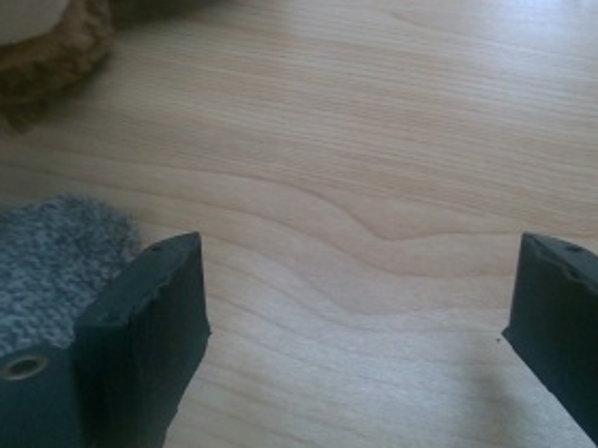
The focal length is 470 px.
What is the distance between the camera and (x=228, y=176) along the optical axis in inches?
6.29

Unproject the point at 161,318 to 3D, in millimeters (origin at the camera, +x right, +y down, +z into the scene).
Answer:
(-22, 15, 74)

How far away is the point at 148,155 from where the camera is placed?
0.169 meters

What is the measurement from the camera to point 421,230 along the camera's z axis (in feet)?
0.459

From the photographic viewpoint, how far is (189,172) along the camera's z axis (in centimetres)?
16.3

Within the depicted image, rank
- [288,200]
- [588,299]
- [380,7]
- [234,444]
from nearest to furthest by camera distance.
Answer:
[588,299] → [234,444] → [288,200] → [380,7]

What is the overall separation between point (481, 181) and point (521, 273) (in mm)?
64

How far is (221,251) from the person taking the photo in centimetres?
14.4

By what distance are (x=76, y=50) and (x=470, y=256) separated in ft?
0.507

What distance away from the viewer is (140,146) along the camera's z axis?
0.172m

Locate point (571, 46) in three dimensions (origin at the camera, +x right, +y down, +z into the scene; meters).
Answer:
(0.106, -0.069, 0.177)

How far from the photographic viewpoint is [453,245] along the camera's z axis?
5.36 inches

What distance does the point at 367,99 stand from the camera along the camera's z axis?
173 mm

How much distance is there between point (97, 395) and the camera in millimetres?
66

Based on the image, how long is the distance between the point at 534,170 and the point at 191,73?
134mm

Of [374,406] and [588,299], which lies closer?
[588,299]

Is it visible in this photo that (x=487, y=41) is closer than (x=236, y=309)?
No

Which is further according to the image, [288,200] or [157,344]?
[288,200]

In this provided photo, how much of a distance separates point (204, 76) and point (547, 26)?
0.140 meters

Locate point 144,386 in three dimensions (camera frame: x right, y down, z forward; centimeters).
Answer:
(-2.2, 2.4, 6.8)

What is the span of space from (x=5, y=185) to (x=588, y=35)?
0.226 m

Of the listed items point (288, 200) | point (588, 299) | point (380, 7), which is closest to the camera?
point (588, 299)

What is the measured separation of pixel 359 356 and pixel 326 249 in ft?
0.111
